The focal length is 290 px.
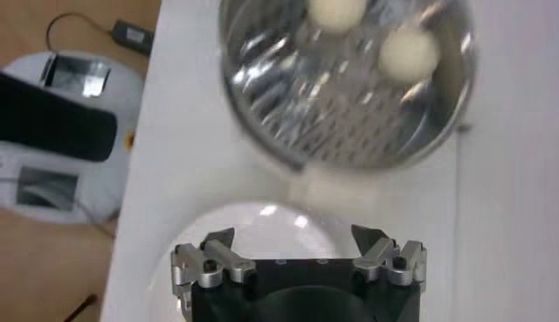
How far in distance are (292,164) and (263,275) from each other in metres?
0.20

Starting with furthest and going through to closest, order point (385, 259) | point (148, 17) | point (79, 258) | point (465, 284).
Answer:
point (148, 17), point (79, 258), point (465, 284), point (385, 259)

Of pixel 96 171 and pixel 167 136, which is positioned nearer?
pixel 167 136

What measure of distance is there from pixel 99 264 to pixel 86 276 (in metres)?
0.06

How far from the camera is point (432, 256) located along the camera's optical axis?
1.692 feet

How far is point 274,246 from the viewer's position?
47.1 centimetres

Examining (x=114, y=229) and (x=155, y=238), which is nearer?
(x=155, y=238)

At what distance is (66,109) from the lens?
818 millimetres

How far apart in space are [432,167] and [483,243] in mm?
150

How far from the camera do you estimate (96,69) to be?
3.259 feet

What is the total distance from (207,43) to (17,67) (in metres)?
0.86

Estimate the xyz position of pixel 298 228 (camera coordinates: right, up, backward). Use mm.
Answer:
(27, -101, -470)

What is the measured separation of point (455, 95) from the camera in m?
0.33

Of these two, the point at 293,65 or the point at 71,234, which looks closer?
the point at 293,65

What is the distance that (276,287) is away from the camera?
0.465ft

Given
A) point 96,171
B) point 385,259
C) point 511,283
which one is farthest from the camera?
point 96,171

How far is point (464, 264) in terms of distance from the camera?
0.50 m

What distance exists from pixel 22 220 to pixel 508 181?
150.8 cm

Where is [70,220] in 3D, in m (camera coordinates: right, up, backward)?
(-0.690, -0.178, -0.929)

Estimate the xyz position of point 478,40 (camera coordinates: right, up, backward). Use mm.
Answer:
(381, 243, -552)

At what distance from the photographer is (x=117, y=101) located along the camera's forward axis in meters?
0.97

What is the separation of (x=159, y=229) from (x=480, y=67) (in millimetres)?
641

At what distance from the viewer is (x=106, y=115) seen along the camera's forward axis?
0.93 m
